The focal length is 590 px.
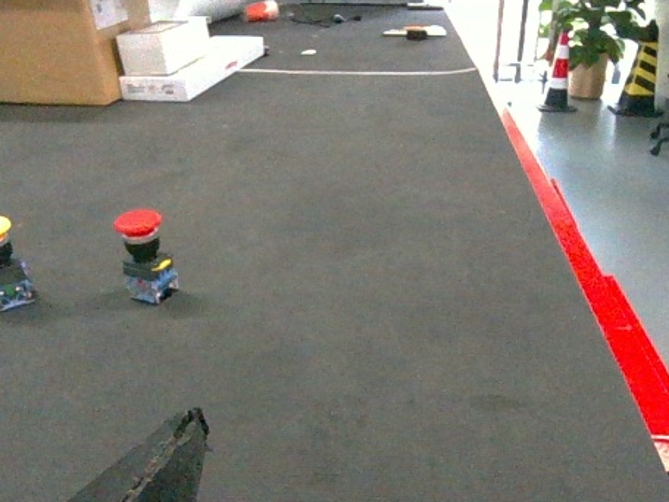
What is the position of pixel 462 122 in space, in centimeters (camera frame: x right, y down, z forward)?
(23.1, -23.0, 106.6)

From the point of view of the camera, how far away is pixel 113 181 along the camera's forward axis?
0.84m

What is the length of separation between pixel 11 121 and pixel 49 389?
0.85 m

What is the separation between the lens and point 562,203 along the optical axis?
0.74 meters

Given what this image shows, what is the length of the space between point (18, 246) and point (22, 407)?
11.19 inches

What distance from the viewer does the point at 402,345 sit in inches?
18.97

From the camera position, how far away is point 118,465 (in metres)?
0.08

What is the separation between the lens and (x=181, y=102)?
123.1 centimetres

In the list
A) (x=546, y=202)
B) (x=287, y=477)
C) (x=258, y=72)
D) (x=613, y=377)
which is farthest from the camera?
(x=258, y=72)

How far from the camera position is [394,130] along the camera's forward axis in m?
1.04

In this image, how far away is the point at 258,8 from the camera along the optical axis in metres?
2.37

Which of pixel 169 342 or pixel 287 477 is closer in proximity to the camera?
pixel 287 477

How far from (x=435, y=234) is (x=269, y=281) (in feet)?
0.67

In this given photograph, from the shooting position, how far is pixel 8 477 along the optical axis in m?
0.38

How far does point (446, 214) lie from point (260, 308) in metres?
0.29

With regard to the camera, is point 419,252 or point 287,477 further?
point 419,252

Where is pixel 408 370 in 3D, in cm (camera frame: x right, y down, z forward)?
(5.7, 9.3, 45.1)

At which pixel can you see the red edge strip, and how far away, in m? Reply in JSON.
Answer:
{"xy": [610, 324], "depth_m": 0.503}
